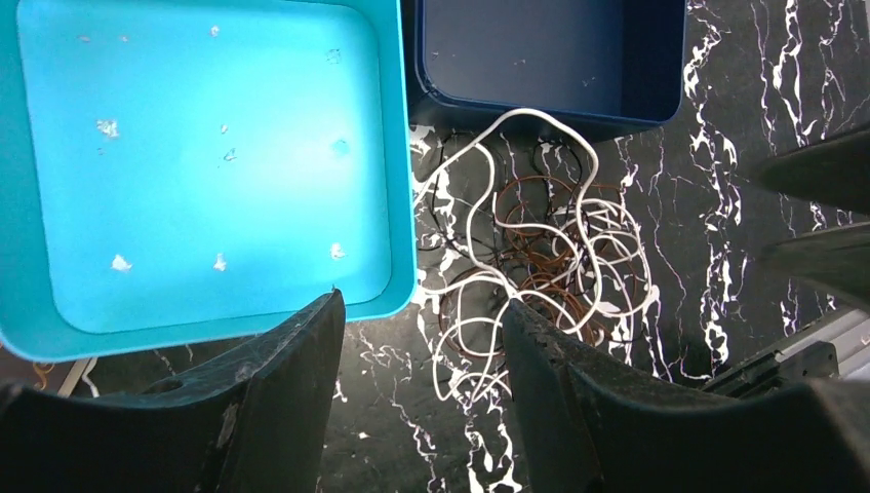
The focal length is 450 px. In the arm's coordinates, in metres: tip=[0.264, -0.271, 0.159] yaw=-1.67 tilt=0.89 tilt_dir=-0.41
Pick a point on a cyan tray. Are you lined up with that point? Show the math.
Cyan tray: at (403, 154)
Spot straight below the gripper: (345, 270)
Offset right in the image ≈ 0.022 m
Offset up in the image ≈ 0.064 m
Image right, in the arm's axes = (cos(yaw), sin(yaw)) = (cos(-1.67), sin(-1.67)) = (-0.099, -0.995)
Image up, in the arm's axes = (-sin(yaw), cos(yaw)) = (0.995, -0.099)
Move = offset right * image right + offset up * image up = 0.022 * (-0.099, -0.995) + 0.064 * (0.995, -0.099) = (0.062, -0.028) m
Goal = tip + move = (0.264, -0.271) + (0.062, -0.028) = (0.326, -0.299) m
Length of the move = sqrt(0.062^2 + (-0.028)^2) = 0.068 m
Lined up (within 0.02 m)? 0.068 >= 0.02, so no
